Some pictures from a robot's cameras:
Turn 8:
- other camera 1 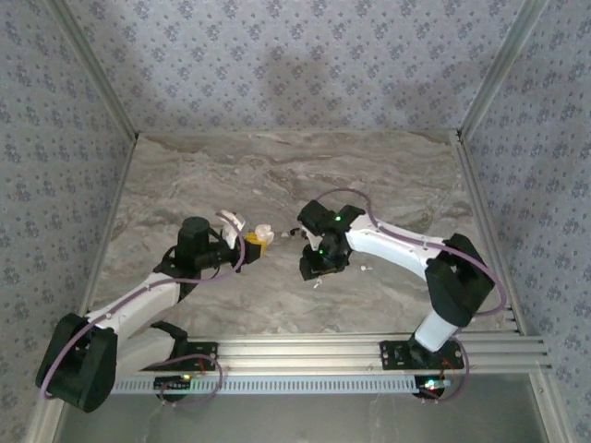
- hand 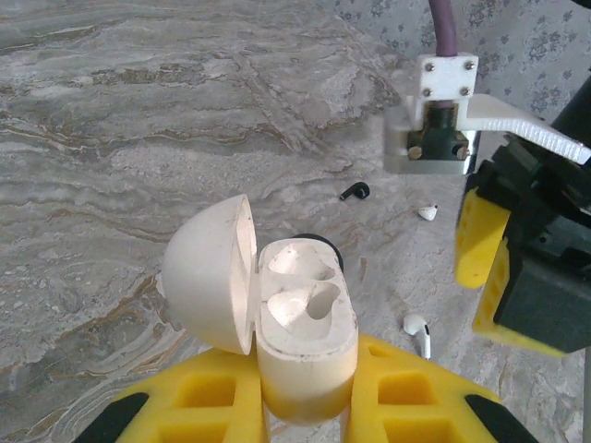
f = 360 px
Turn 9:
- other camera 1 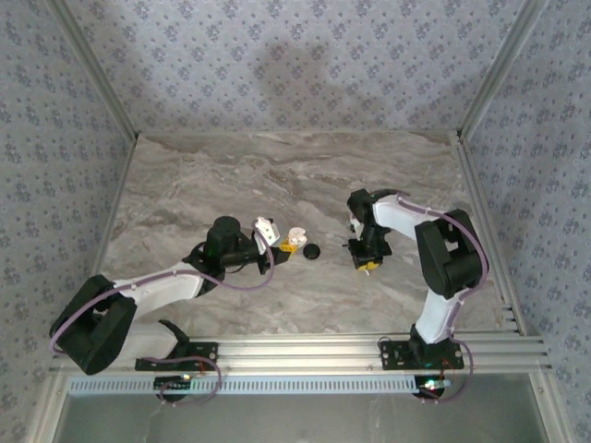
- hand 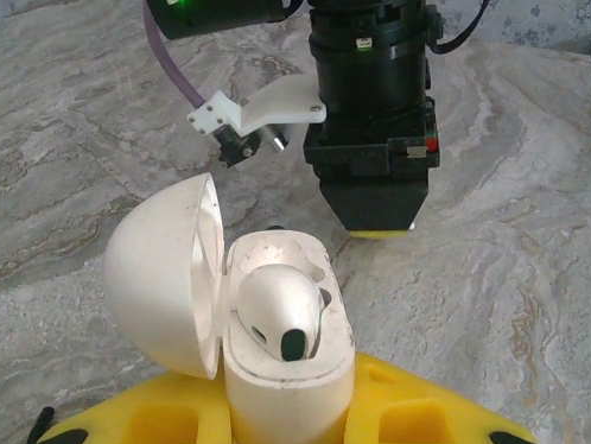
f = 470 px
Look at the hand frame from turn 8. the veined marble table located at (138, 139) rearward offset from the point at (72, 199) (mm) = 57
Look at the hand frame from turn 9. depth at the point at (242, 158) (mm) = 270
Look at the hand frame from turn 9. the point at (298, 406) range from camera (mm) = 64
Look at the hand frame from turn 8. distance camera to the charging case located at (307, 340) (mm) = 68
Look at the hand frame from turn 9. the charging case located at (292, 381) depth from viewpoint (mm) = 63
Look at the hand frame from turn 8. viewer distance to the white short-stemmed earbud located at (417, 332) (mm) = 270
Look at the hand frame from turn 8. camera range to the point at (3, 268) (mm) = 213
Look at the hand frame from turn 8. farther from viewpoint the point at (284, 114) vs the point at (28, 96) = point at (284, 114)
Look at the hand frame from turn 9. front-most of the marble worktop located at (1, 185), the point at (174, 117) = marble worktop located at (1, 185)
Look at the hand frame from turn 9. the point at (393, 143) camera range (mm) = 226
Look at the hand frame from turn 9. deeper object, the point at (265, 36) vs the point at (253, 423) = point at (265, 36)
